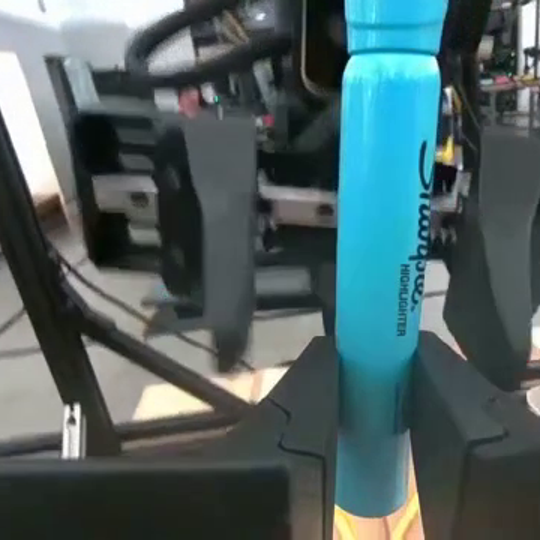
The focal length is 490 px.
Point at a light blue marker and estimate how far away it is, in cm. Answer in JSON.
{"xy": [390, 80], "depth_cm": 7.6}
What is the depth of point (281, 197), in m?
0.158
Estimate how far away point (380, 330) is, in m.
0.090
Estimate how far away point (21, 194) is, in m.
0.500
